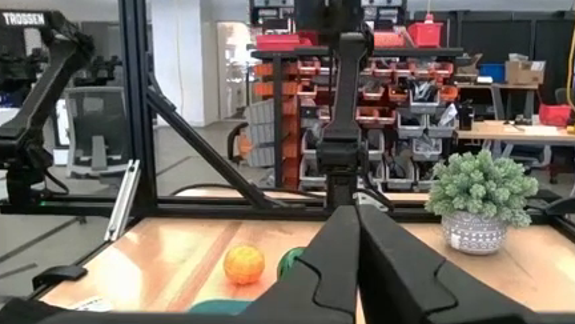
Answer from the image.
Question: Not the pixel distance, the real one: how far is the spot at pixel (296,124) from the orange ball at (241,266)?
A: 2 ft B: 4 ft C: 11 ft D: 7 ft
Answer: D

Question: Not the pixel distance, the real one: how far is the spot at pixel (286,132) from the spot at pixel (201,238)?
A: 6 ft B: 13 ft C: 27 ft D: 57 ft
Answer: A

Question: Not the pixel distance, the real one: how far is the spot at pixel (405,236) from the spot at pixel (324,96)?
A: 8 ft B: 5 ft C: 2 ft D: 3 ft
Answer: A

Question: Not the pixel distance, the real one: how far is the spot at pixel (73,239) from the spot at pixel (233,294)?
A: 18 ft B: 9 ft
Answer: B

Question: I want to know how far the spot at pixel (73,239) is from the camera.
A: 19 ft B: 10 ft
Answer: B

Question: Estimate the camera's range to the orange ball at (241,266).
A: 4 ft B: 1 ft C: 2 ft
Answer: C

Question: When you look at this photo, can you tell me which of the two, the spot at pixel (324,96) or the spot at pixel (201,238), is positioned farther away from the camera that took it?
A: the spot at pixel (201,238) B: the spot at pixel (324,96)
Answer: B

